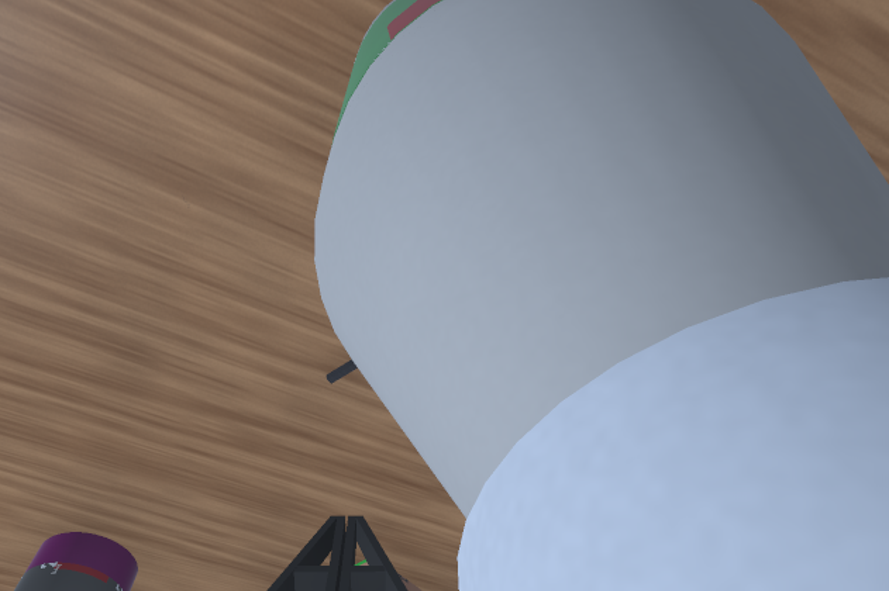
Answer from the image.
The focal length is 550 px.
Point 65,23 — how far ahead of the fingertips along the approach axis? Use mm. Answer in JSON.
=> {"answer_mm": 36}
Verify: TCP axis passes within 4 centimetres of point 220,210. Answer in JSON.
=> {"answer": false}
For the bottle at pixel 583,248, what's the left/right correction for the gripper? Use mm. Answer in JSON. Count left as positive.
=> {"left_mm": -19}
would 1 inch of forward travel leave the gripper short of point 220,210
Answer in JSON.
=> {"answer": true}
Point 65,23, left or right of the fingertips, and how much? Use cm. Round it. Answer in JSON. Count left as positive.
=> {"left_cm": 7}
